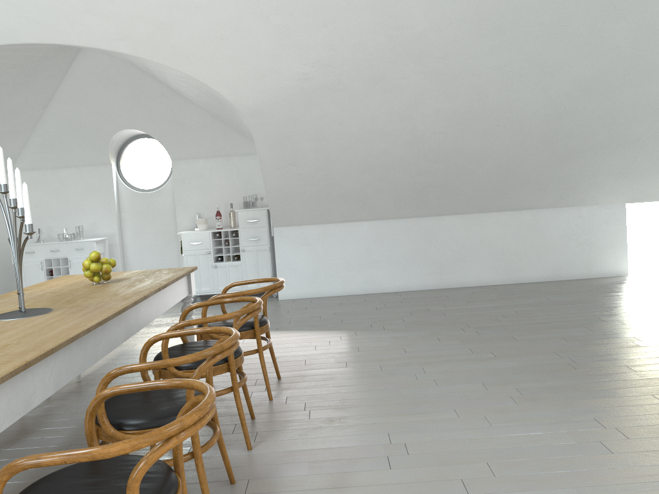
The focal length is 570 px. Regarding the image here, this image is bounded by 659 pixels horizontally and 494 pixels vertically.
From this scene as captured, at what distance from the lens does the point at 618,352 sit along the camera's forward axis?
408 cm

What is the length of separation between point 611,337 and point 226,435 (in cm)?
311

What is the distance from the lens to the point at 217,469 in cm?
272

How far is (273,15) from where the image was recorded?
177 inches

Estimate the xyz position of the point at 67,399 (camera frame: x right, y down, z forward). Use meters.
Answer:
(-1.78, 1.16, 3.88)

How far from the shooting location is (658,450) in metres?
2.61

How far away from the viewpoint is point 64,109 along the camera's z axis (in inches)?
274

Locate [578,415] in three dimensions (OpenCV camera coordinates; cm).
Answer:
(133, 99, 306)

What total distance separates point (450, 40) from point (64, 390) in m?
4.08

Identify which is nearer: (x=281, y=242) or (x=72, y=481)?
(x=72, y=481)

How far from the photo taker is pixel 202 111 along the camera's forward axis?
23.3 ft

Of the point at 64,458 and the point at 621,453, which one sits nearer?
the point at 64,458

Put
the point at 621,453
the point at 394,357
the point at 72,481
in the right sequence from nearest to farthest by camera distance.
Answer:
the point at 72,481 → the point at 621,453 → the point at 394,357

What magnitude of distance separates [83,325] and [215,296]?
1.20 meters

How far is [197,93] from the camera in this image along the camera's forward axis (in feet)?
19.3

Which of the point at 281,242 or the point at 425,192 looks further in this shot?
the point at 281,242

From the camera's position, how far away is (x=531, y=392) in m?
3.44

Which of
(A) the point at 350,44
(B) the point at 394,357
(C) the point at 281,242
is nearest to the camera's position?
(B) the point at 394,357

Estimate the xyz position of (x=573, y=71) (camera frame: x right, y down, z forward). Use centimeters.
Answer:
(222, -145, 519)

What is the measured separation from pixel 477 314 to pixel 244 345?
7.44 feet

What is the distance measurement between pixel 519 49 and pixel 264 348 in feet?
11.0

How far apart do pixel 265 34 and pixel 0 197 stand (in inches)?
190

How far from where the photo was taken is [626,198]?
6.98m
